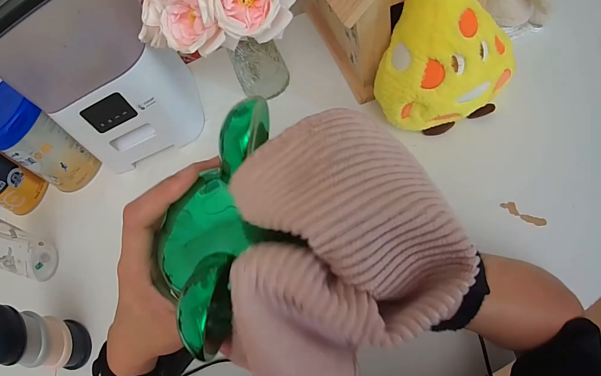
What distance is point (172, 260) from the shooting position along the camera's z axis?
0.200 metres

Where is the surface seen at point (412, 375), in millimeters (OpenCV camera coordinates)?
(126, 201, 346)

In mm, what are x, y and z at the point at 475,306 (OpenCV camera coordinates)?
(121, 81, 221)

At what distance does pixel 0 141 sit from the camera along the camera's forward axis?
0.370 m

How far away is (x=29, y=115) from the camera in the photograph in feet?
1.244

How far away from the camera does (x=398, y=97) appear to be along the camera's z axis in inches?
15.45

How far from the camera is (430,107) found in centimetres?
39.5

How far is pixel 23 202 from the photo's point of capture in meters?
0.506

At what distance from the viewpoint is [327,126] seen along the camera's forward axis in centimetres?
15.0

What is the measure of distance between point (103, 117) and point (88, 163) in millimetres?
140

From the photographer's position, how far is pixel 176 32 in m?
0.340

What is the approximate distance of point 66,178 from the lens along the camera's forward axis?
49.0 cm

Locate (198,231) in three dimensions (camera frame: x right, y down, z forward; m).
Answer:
(-0.056, 0.025, 0.201)
